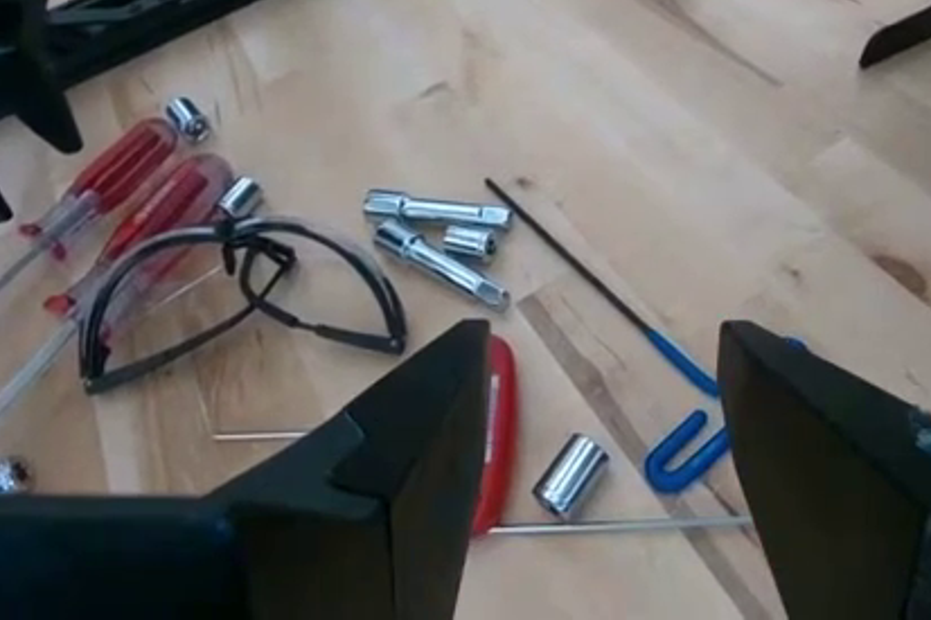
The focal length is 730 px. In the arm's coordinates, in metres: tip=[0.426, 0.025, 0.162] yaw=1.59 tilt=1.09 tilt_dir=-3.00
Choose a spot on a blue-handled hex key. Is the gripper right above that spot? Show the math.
Blue-handled hex key: at (668, 481)
Going straight down, the gripper lands at: (691, 608)
Gap right in the image ~ -0.002 m
Gap up in the image ~ 0.039 m
Image right, in the arm's axes = (cos(yaw), sin(yaw)) = (cos(1.59), sin(1.59)) = (-0.019, 1.000)
Image up, in the arm's axes = (-sin(yaw), cos(yaw)) = (-1.000, -0.019)
Move = gap right * image right + gap up * image up = -0.002 * (-0.019, 1.000) + 0.039 * (-1.000, -0.019) = (-0.039, -0.003) m
New position = tip + move = (0.426, 0.025) + (-0.039, -0.003) = (0.387, 0.022) m
Length of the move = sqrt((-0.039)**2 + (-0.003)**2) = 0.039 m
Lined up (within 0.02 m)? 0.039 >= 0.02, so no
